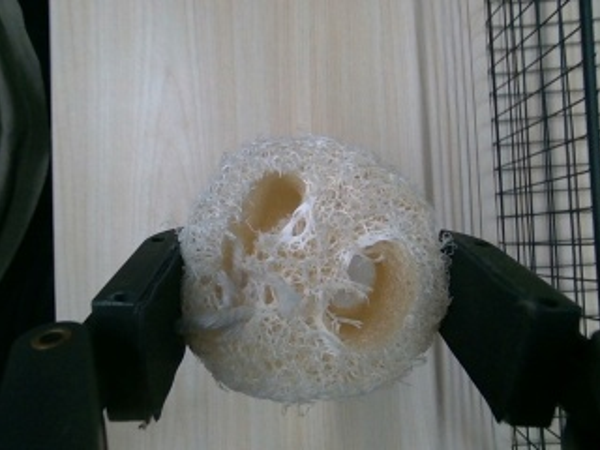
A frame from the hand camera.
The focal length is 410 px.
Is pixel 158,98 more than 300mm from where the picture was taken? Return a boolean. False
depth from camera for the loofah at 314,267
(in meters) About 0.073m.
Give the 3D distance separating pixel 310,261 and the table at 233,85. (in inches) About 7.0in.
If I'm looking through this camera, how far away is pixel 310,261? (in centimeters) About 7.3cm.
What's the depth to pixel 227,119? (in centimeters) About 22.5cm.
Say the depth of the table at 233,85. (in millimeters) About 226mm.
